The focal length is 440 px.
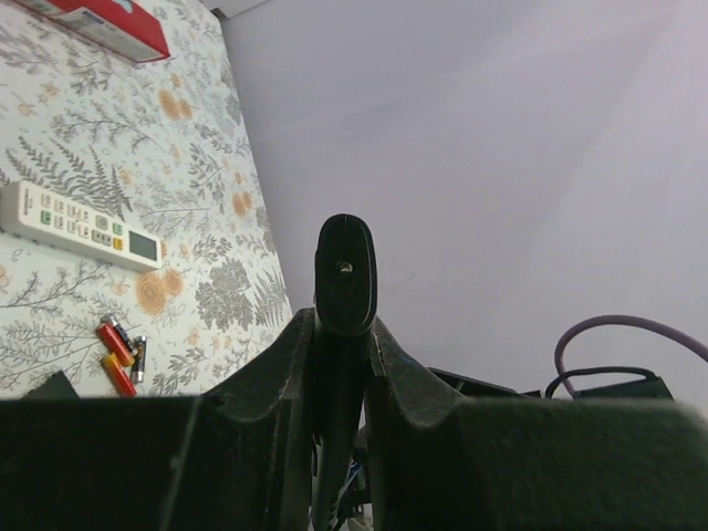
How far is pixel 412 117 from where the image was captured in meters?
0.78

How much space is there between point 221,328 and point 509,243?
0.50 metres

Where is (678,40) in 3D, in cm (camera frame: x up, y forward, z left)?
(36.3, 68.0, -52.8)

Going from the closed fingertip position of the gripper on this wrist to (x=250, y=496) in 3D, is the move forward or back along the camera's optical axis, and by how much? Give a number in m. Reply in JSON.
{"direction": "back", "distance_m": 0.099}

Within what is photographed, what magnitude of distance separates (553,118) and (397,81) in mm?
277

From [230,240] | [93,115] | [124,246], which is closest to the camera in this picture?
[124,246]

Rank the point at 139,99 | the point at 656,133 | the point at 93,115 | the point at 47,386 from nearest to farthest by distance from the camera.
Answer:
1. the point at 47,386
2. the point at 93,115
3. the point at 139,99
4. the point at 656,133

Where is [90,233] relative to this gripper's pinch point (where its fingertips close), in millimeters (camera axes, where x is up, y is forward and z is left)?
(47, 201, 207)

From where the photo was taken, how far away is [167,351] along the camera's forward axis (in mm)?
439

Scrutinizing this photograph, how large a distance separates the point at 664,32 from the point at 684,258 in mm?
362

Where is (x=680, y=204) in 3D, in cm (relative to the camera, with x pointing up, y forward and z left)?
(10.6, 69.3, -54.3)

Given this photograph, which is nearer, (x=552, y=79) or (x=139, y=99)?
(x=139, y=99)

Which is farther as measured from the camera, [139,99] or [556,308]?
[556,308]

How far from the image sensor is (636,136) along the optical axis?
27.55 inches

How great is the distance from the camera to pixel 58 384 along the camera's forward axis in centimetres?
30.8

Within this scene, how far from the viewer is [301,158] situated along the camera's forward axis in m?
0.83

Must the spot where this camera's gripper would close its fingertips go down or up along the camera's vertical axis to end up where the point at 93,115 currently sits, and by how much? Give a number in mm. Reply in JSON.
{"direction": "up", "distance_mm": 167}

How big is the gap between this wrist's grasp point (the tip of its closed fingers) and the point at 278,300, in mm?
610

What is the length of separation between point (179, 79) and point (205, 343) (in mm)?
368

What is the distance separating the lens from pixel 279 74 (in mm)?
827

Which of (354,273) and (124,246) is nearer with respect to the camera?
(354,273)

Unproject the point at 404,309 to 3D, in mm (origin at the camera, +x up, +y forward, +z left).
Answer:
(-73, 806, -109)

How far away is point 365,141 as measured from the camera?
800mm

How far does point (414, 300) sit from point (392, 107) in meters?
0.35

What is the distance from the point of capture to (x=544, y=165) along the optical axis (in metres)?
0.73

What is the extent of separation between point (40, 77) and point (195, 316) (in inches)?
10.66

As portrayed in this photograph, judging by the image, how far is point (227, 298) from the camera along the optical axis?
0.58 meters
